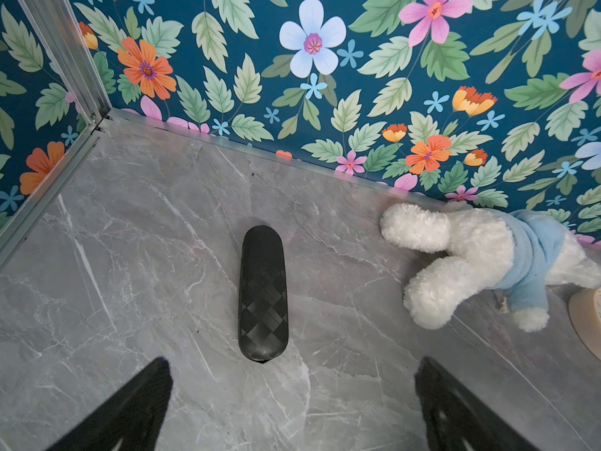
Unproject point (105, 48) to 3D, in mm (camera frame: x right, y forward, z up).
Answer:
(-288, 370, 245)

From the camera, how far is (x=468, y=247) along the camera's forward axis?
0.366 metres

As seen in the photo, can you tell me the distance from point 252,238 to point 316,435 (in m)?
0.232

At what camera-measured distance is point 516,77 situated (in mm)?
341

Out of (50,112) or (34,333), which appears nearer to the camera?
(34,333)

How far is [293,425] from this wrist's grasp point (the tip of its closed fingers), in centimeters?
25.0

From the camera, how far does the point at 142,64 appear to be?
380 mm

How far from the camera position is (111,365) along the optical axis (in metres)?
0.273

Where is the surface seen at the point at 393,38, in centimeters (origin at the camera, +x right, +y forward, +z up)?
(11.8, 32.2, 22.2)

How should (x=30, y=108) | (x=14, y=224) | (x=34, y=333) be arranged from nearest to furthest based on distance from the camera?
(x=34, y=333)
(x=14, y=224)
(x=30, y=108)

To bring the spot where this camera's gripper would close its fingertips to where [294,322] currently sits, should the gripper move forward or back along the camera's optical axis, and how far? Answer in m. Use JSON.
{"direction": "forward", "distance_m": 0.245}

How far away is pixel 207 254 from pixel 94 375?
169mm

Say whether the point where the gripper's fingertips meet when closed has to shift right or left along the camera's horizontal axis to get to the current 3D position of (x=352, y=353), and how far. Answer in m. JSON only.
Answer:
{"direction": "right", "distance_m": 0.070}

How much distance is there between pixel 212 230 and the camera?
14.77 inches

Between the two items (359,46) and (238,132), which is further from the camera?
(238,132)

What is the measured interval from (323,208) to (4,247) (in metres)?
0.430

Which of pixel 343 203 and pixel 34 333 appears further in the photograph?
pixel 343 203

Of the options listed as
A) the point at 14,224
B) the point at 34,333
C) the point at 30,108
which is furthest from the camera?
the point at 30,108

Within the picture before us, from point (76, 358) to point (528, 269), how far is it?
578 millimetres

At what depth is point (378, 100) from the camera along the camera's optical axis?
386 mm

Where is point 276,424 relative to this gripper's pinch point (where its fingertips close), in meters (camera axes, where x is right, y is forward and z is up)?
(-0.026, 0.187, -0.158)

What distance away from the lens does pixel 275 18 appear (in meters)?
0.319

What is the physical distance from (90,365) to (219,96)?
0.376m

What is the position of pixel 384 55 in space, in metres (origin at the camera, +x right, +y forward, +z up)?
(0.111, 0.338, 0.212)

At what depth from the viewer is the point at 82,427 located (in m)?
0.064

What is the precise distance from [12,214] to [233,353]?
36.4cm

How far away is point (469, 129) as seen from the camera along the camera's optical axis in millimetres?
404
